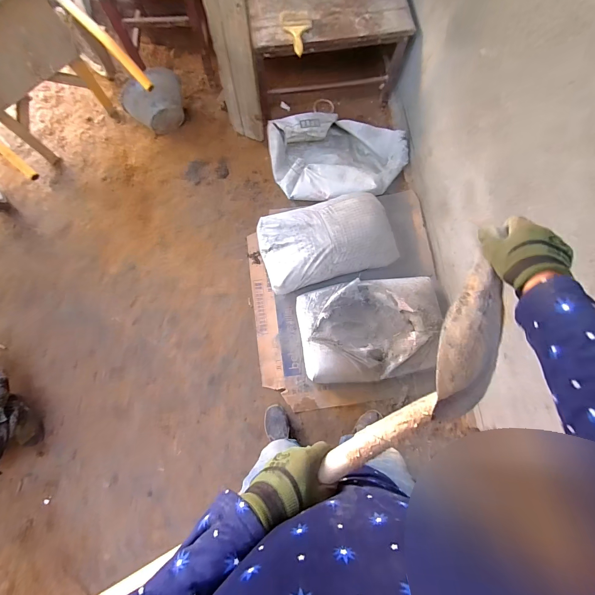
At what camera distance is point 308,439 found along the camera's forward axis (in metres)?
1.372

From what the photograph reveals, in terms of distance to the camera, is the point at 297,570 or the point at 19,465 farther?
the point at 19,465

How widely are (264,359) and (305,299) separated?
1.162 ft

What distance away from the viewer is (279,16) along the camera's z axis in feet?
4.588

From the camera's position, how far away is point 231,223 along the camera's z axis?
1.631 meters

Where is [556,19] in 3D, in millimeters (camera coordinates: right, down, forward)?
(661, -709, 760)

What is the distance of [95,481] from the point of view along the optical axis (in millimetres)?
1372

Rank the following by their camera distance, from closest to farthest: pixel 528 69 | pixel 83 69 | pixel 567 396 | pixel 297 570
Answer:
1. pixel 297 570
2. pixel 567 396
3. pixel 528 69
4. pixel 83 69

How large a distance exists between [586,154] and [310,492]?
99.7cm

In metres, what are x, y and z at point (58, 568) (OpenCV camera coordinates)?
(-1.045, 1.187, 1.306)

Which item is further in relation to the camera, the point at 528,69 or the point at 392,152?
the point at 392,152

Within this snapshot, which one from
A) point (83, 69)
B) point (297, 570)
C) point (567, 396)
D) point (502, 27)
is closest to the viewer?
point (297, 570)

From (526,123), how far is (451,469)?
1.382m

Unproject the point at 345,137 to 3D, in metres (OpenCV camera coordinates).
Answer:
(0.282, -0.937, 1.753)

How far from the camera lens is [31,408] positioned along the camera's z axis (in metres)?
1.407

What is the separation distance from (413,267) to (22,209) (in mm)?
2155

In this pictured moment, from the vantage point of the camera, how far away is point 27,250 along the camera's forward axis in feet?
5.414

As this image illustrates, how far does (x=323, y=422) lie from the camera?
1394mm

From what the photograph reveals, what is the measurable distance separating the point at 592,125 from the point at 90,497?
2216 millimetres

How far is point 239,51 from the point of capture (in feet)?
4.501

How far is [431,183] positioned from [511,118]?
516mm

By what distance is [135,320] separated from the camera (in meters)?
1.532

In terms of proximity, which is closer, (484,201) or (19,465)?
(484,201)
